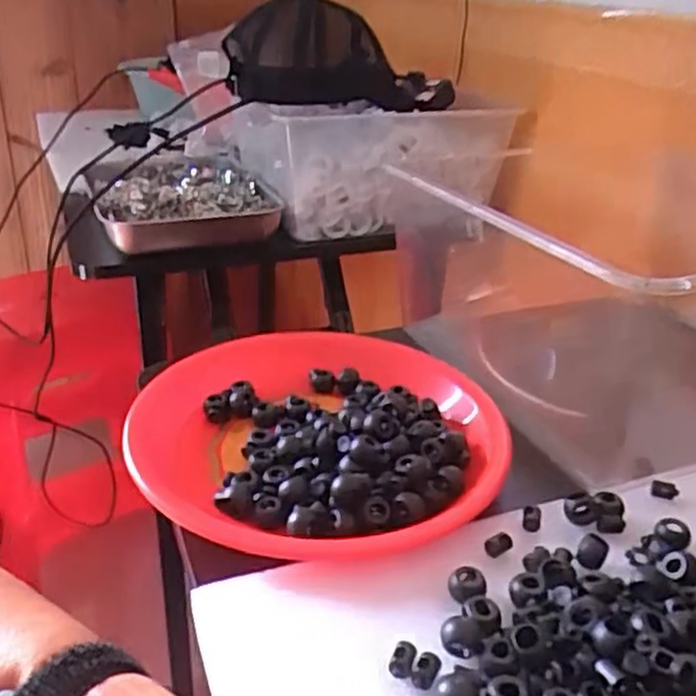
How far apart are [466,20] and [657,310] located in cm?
53.2

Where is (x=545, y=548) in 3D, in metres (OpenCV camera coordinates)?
(0.101, 0.102, 0.374)

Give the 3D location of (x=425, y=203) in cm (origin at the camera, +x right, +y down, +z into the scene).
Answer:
(8.7, -16.1, 80.5)

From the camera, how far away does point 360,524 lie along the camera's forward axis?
381mm

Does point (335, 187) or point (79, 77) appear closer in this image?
point (335, 187)

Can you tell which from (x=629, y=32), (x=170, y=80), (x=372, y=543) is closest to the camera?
(x=372, y=543)

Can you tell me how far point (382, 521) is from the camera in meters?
0.380

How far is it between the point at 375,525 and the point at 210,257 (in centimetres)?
45.7

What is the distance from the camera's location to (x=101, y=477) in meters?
1.195

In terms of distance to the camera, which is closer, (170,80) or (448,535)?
(448,535)

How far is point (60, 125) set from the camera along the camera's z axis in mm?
1277

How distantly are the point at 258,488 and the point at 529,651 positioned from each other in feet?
0.553

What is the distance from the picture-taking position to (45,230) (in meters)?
1.580

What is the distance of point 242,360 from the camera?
517mm

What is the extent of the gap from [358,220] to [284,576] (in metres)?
0.523

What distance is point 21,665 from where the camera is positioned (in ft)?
0.765

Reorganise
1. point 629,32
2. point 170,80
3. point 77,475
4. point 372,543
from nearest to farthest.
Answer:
1. point 372,543
2. point 629,32
3. point 170,80
4. point 77,475

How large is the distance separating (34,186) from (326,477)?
1364mm

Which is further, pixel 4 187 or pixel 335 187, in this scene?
pixel 4 187

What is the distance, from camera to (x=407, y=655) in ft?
1.025

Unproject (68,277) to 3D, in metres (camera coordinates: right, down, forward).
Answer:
(-0.482, -0.121, 1.234)

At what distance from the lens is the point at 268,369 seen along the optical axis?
1.708ft

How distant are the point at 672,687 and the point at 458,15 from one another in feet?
2.897
